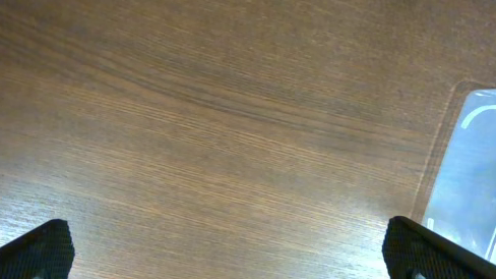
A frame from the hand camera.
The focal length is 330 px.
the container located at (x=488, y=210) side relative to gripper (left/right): right
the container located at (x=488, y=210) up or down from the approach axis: down
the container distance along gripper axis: 6.9 inches
